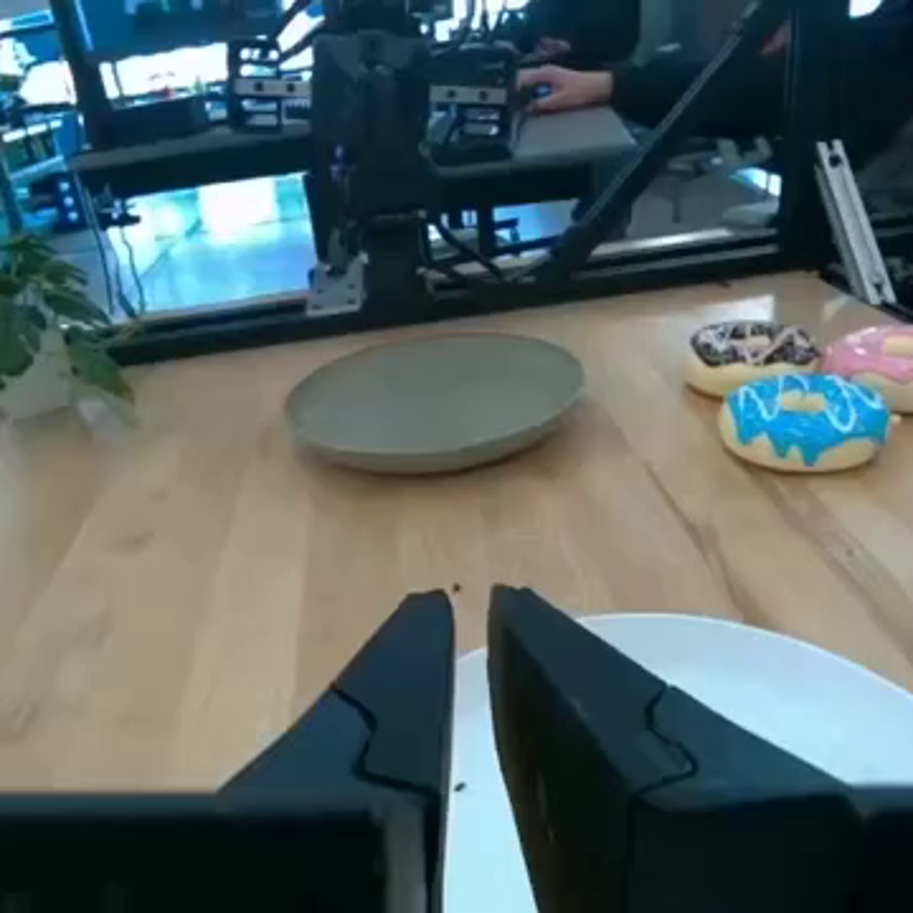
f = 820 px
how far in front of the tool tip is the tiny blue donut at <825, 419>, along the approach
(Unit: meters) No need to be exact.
around 0.30 meters
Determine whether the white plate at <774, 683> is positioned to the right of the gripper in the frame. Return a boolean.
true
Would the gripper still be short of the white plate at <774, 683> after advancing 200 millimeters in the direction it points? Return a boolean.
false
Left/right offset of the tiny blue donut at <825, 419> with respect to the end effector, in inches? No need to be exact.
8 inches right
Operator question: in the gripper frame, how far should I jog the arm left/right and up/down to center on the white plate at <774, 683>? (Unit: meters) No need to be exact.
0.12 meters right; 0.11 meters down
